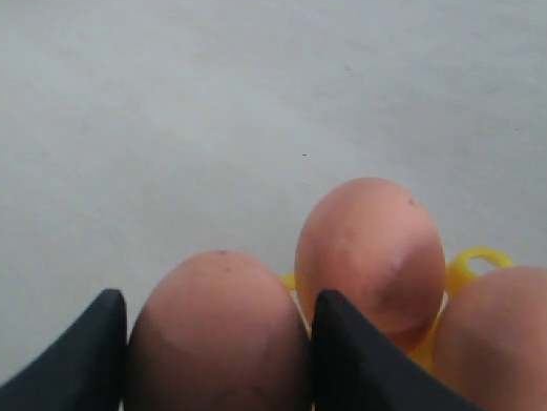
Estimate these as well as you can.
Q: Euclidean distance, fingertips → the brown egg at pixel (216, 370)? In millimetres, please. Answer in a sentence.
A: It measures 25 mm.
